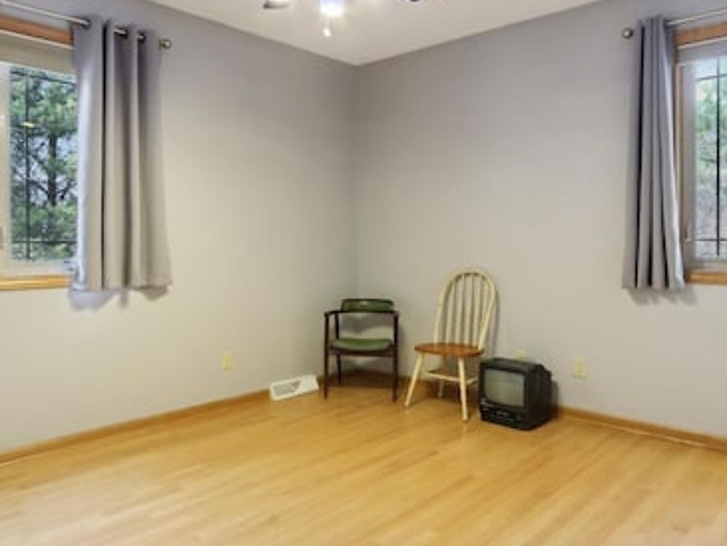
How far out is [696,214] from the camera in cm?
358

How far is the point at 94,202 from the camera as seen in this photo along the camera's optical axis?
3.31m

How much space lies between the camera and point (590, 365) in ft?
12.8

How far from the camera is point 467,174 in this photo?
441cm

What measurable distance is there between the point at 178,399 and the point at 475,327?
2077 mm

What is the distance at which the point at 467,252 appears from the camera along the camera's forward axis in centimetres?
445

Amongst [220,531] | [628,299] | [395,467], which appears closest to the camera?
[220,531]

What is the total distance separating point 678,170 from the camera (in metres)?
3.53

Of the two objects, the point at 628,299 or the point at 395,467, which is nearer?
the point at 395,467

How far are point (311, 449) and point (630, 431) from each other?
73.8 inches

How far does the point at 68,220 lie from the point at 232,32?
171 centimetres

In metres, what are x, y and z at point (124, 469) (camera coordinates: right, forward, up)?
(-1.19, 3.06, -0.97)

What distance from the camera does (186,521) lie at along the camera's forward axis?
8.29ft

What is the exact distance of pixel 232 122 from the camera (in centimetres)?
415

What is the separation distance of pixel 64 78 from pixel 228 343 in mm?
1950

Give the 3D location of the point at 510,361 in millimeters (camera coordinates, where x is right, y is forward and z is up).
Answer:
(917, 3947, -549)

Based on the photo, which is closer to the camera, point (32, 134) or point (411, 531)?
point (411, 531)

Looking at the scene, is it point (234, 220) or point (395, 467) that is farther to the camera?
point (234, 220)

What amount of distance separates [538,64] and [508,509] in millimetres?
2755

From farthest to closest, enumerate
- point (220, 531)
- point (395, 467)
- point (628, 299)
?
point (628, 299)
point (395, 467)
point (220, 531)

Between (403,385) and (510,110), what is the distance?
7.17 ft

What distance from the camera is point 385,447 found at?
344 cm

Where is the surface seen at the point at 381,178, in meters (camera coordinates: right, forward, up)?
(0.14, 4.93, 0.77)
